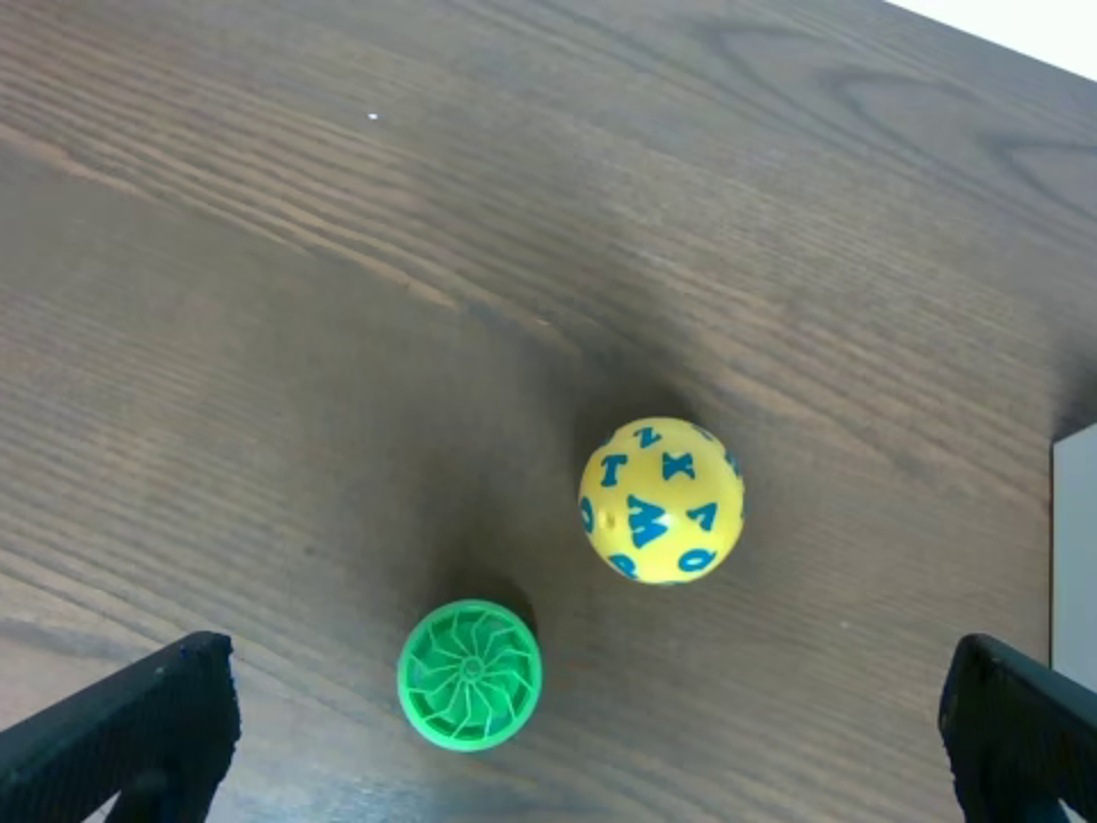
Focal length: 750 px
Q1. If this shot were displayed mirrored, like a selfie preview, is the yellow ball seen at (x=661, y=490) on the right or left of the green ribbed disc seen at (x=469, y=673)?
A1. left

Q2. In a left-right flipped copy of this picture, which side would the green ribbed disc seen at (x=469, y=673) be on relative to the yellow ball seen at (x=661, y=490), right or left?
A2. right

